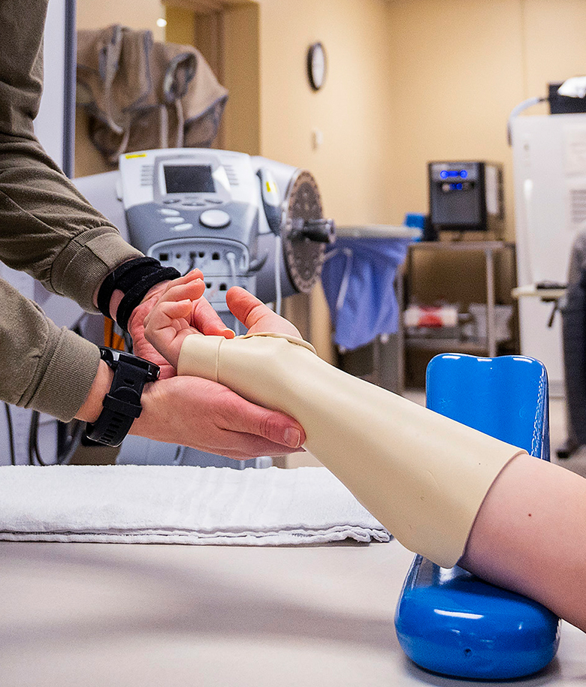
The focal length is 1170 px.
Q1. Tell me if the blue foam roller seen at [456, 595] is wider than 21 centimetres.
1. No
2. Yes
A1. 1. No

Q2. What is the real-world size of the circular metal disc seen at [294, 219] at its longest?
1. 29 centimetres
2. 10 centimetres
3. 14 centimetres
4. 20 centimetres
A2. 4. 20 centimetres

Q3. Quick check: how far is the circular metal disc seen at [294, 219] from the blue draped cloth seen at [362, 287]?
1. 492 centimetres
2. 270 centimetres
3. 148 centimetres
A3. 3. 148 centimetres

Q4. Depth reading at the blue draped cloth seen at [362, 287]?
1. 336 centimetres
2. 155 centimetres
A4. 1. 336 centimetres

